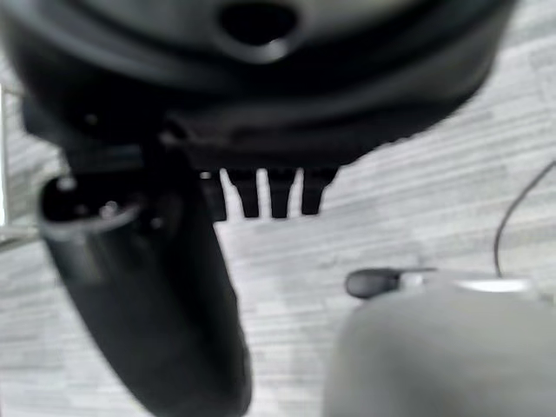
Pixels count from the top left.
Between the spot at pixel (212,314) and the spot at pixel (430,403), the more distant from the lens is the spot at pixel (430,403).
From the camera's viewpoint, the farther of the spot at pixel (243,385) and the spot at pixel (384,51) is the spot at pixel (243,385).
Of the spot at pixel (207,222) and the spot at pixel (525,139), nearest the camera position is the spot at pixel (207,222).
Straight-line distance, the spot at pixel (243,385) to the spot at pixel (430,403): 10.6 cm.
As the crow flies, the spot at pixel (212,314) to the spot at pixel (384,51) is 8.5 cm.
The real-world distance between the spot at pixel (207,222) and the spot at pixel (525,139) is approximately 72.6 cm.
